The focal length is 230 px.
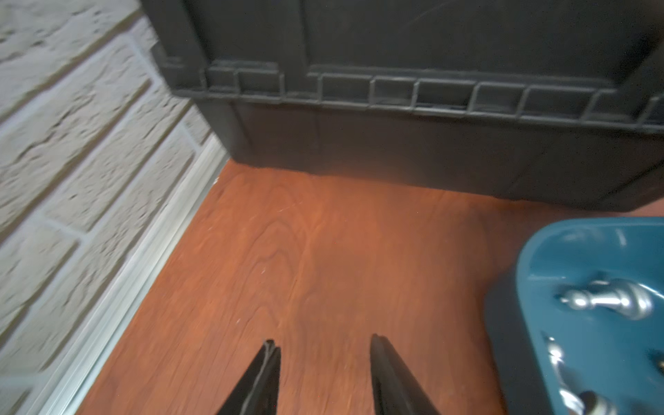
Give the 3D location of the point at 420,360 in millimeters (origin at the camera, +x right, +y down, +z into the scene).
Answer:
(67, 101, 167)

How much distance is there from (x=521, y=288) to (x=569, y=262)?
0.306ft

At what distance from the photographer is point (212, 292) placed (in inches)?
8.14

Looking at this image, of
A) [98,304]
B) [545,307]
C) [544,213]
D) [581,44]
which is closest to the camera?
[581,44]

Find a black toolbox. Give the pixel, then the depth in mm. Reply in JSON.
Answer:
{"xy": [431, 108], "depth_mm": 143}

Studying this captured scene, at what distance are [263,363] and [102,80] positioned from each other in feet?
0.912

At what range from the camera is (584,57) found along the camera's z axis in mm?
113

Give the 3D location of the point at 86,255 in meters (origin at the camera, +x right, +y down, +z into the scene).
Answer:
(-0.241, 0.041, 0.231)

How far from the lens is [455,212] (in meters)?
0.219

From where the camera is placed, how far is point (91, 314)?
0.792 ft

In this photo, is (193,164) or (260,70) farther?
(193,164)

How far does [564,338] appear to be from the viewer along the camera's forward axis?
6.37 inches

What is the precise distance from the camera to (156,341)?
7.59 inches

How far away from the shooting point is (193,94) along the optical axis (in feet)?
0.563

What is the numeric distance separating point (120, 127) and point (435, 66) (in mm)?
287

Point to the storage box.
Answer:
(535,259)

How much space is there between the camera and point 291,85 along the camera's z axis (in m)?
0.153

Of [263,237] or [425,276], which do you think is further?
[263,237]

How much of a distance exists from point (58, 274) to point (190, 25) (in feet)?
0.800
